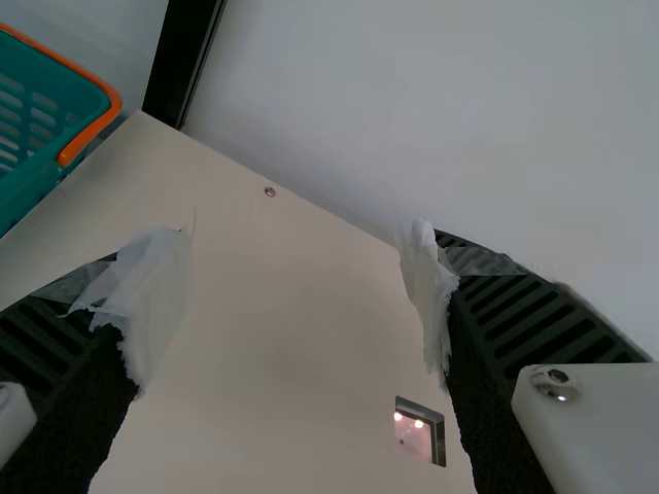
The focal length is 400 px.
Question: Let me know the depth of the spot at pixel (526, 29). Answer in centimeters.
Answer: about 39.3 centimeters

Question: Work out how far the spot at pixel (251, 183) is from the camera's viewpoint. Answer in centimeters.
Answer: about 47.8 centimeters

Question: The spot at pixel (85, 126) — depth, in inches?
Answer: about 12.2 inches

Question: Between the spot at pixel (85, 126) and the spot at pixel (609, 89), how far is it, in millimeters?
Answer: about 500 millimeters

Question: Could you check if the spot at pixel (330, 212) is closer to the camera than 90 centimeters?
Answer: yep

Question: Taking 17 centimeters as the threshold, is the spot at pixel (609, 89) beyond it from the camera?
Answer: yep

